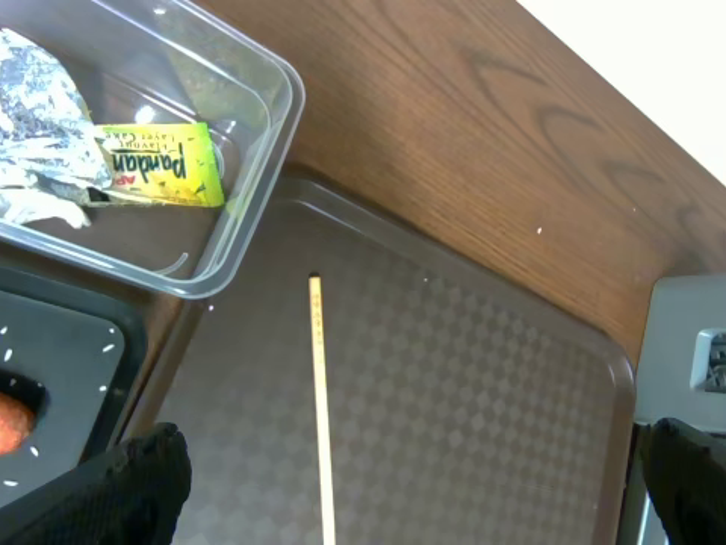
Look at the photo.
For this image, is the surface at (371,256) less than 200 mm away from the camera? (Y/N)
N
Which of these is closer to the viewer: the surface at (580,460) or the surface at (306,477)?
surface at (306,477)
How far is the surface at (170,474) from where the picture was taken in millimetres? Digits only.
99
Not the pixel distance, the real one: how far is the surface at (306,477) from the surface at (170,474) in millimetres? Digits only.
247
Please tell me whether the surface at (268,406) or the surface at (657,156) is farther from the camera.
surface at (657,156)
